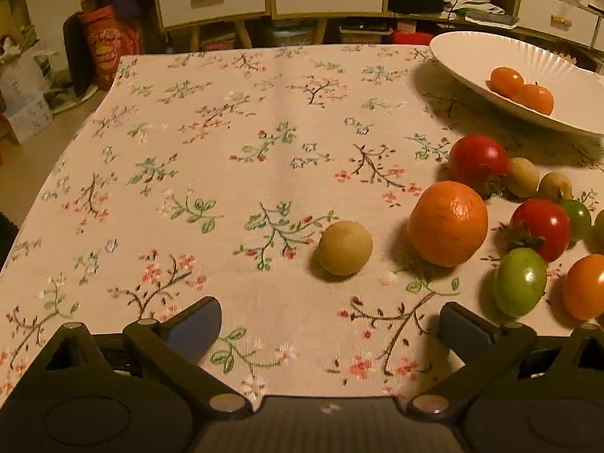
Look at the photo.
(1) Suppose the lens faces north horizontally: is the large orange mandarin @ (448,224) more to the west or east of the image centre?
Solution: East.
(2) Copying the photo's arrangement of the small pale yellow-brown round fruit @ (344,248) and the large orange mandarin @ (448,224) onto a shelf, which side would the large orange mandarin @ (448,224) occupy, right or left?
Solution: Right.
